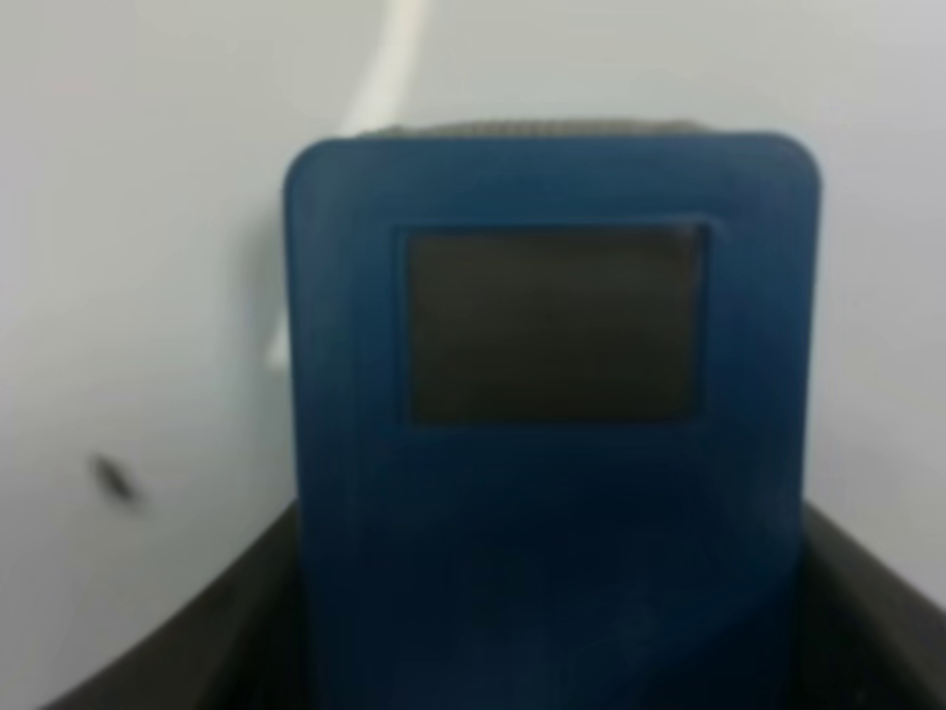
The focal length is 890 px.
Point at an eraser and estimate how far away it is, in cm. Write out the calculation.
Position in the image: (549, 372)
Opposite edges: (296, 417), (804, 417)
Apparent span = 804 - 296 = 508 px
True span ~ 5.0 cm
Depth = focal length * true span / apparent span = 890 * 5.0 / 508 = 8.8 cm
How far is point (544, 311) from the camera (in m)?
0.087
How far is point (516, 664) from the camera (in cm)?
9.2
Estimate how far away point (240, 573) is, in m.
0.090
